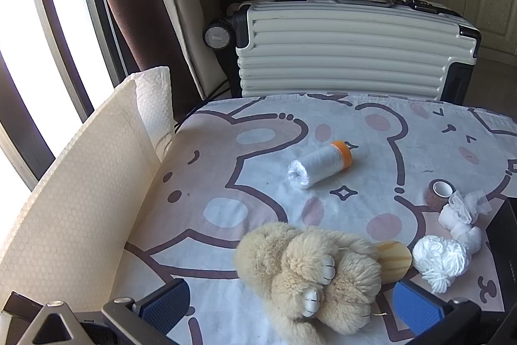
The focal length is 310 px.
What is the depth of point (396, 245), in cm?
33.9
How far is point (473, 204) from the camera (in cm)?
34.1
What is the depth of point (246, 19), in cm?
46.6
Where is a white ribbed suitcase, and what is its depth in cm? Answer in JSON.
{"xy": [300, 41], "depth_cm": 49.9}
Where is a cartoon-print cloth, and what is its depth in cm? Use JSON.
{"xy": [220, 183], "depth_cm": 45.0}
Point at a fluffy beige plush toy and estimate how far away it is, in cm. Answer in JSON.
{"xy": [307, 274], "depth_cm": 27.2}
